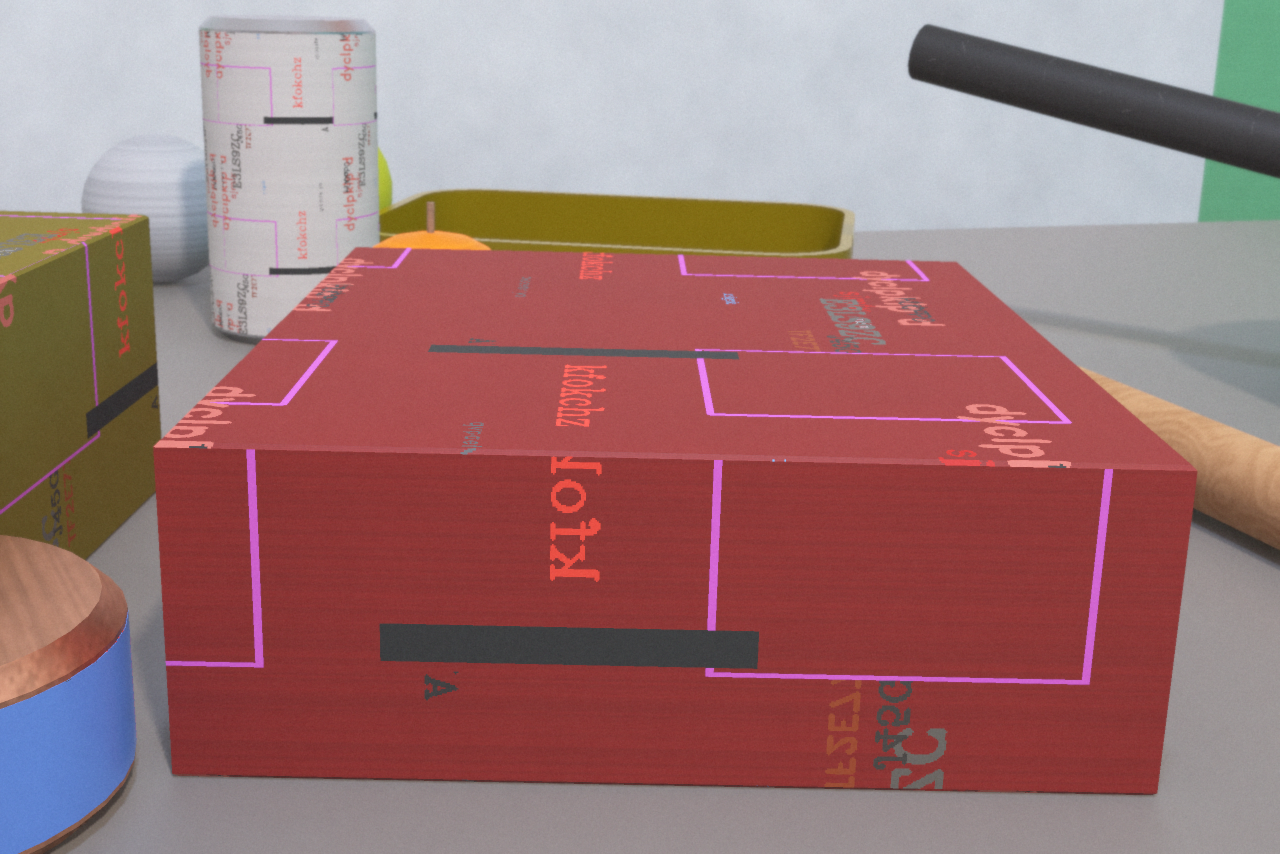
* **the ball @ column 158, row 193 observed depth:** 69.7 centimetres
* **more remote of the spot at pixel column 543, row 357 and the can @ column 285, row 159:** the can @ column 285, row 159
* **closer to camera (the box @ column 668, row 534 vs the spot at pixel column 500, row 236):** the box @ column 668, row 534
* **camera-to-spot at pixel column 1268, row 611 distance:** 37.8 centimetres
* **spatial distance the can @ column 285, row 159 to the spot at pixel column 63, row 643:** 36.2 centimetres
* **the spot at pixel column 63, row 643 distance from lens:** 25.8 centimetres
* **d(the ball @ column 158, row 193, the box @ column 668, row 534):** 48.8 centimetres
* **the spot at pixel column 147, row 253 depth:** 42.7 centimetres
